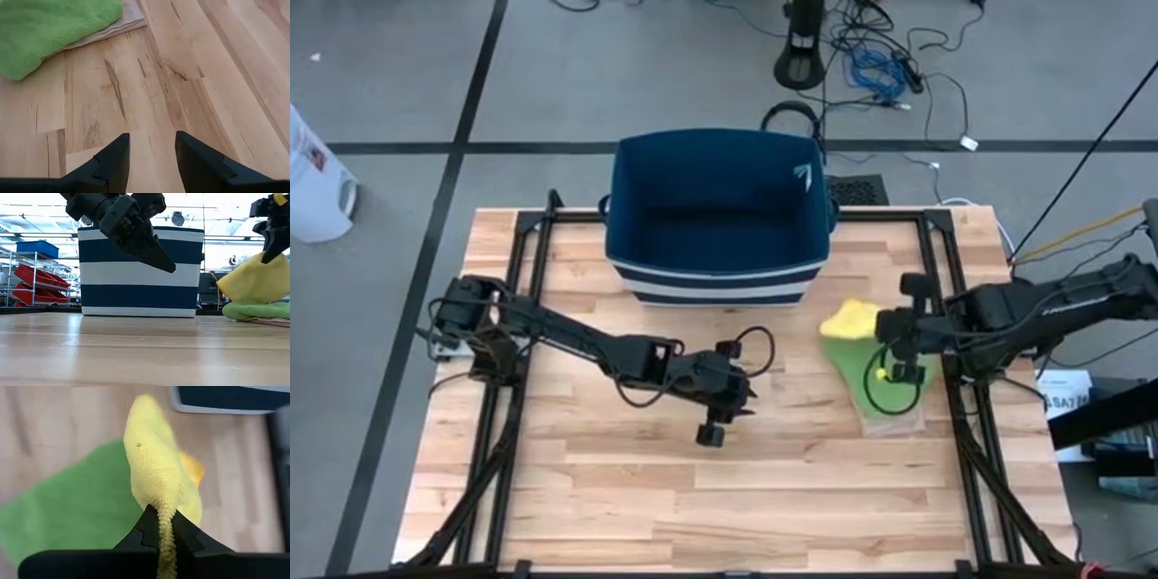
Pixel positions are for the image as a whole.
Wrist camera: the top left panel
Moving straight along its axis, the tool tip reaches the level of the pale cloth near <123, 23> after 21.3 centimetres.
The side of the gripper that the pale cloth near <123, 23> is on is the left.
